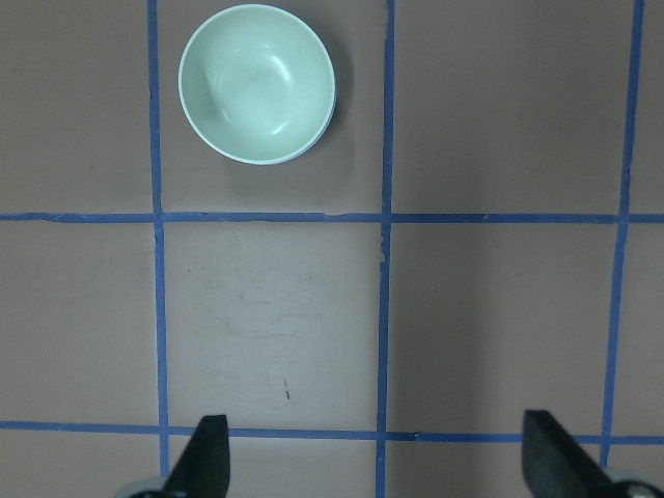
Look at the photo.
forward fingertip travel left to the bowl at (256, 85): 34.6 cm
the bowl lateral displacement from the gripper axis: 9.4 cm left
